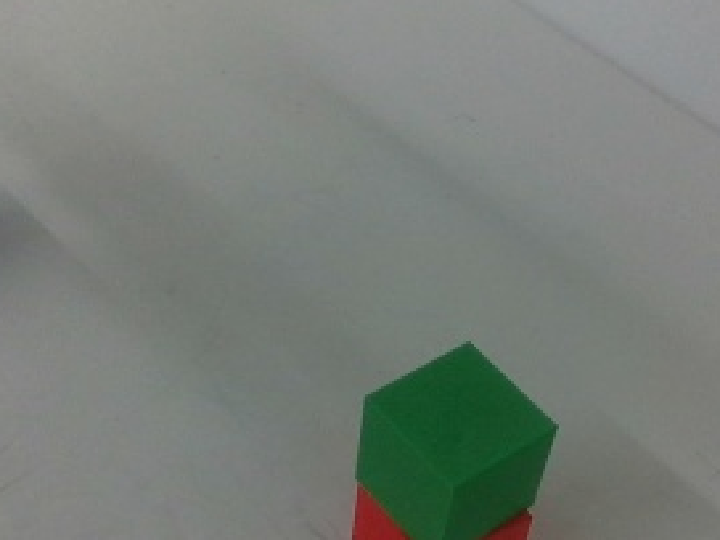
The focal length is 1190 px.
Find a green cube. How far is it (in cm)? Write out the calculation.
Location: (456, 435)
Edge pixels: (393, 381), (512, 516)
Size in the image = √((512 - 393)² + (516 - 381)²) = 180 px
True size ≈ 6.8 cm
Distance from the camera = focal length × true size / size in the image = 1190 × 6.8 / 180 = 45.0 cm
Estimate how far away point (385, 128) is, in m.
0.700
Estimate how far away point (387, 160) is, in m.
0.678
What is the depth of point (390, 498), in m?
0.448
